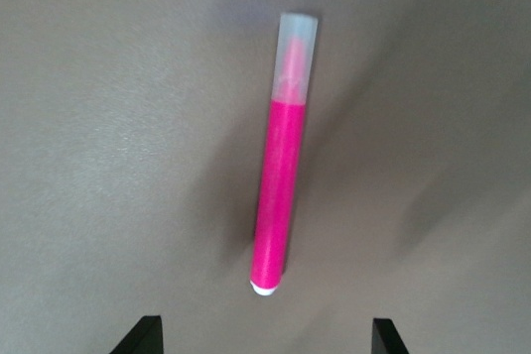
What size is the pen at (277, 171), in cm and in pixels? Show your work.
Physical size: about 13.2 cm
Edge pixels: (261, 295), (299, 14)
Size in pixels = sqrt((299 - 261)^2 + (295 - 14)^2) = 284 px
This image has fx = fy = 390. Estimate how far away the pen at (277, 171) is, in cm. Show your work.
Depth = focal length * physical size / size in pixels = 390 * 13.2 / 284 = 18.1 cm
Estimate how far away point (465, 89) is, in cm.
17.8
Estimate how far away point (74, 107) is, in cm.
17.0
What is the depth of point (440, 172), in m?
0.19
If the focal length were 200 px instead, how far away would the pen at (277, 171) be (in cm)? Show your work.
Depth = focal length * physical size / size in pixels = 200 * 13.2 / 284 = 9.3 cm
